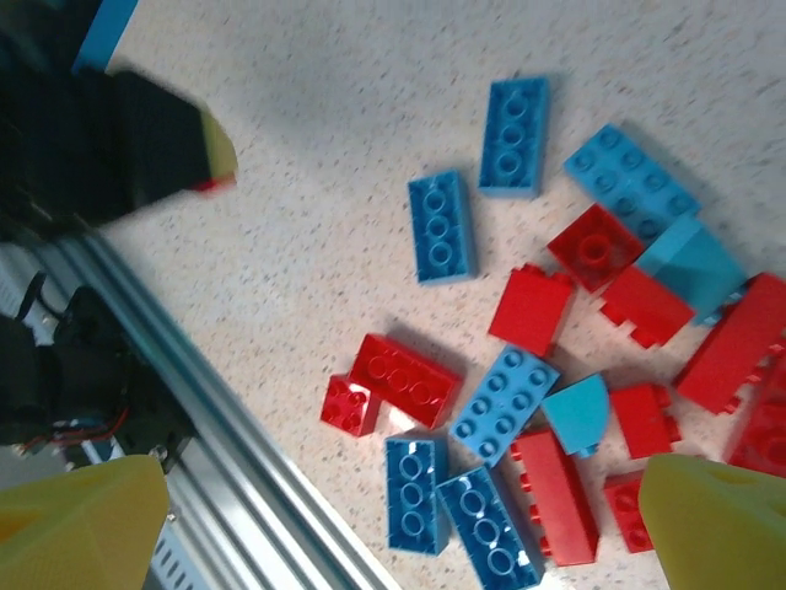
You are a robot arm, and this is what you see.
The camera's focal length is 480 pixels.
More than 8.4 cm wide: is that true of the eight-stud blue brick at (446, 258)? (yes/no)
Answer:
No
At what distance from the camera does the light blue lego at (517, 119) appear? (Unit: cm) Just the number.
Answer:
26.8
what length is the light blue lego at (517, 119)
(Unit: cm) Just the number.
Answer:
6.6
